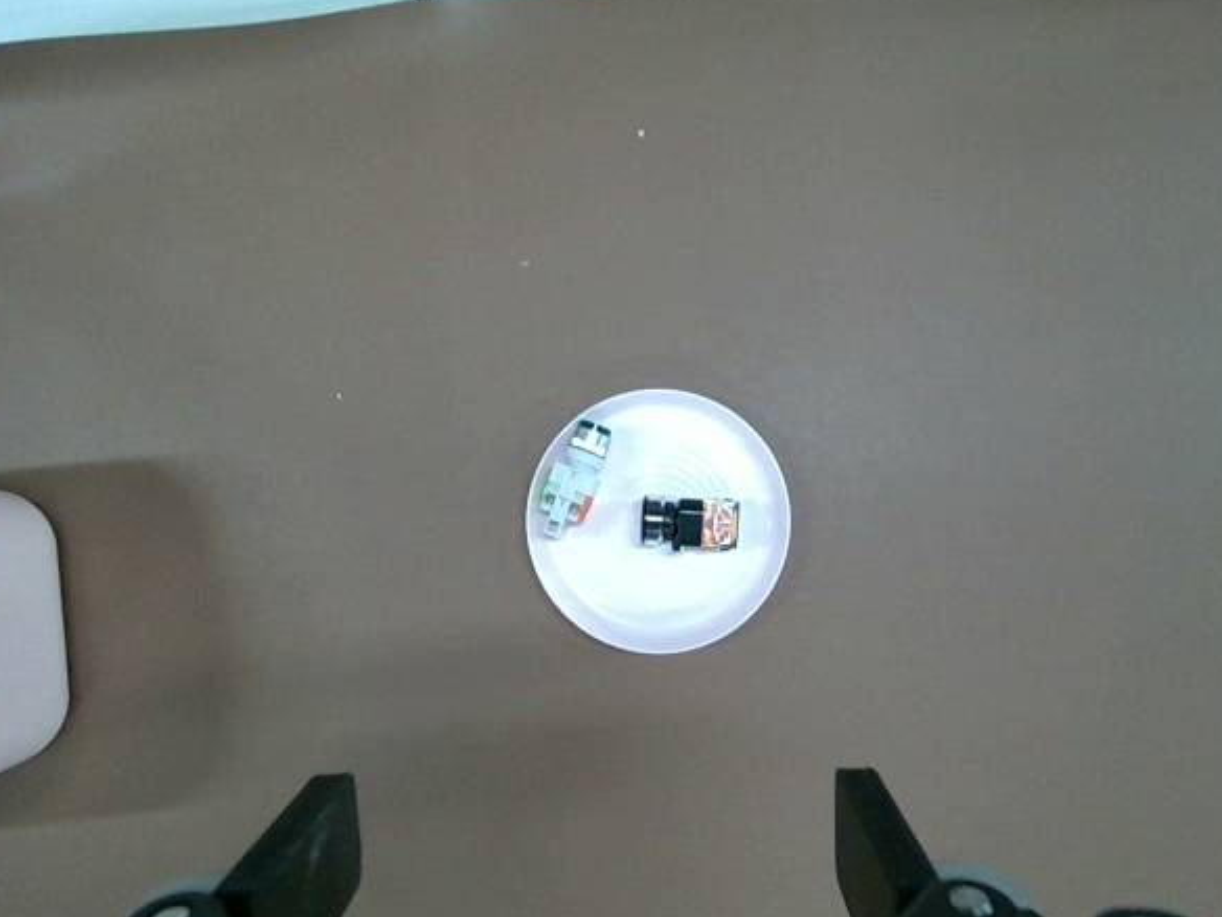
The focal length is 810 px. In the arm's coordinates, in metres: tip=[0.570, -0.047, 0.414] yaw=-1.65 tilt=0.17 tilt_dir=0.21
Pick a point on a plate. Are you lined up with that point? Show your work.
Plate: at (655, 601)
Spot straight below the gripper: (659, 603)
Offset right in the image ≈ -0.002 m
Offset up in the image ≈ 0.001 m
Image right, in the arm's axes = (cos(yaw), sin(yaw)) = (cos(-1.65), sin(-1.65)) = (-0.079, -0.997)
Image up, in the arm's axes = (-sin(yaw), cos(yaw)) = (0.997, -0.079)
Move = offset right * image right + offset up * image up = -0.002 * (-0.079, -0.997) + 0.001 * (0.997, -0.079) = (0.001, 0.002) m
Target = tip + move = (0.570, -0.047) + (0.001, 0.002) = (0.571, -0.045) m
Distance to move = sqrt(0.001^2 + 0.002^2) = 0.002 m
Lined up (within 0.02 m)? 0.002 < 0.02, so yes
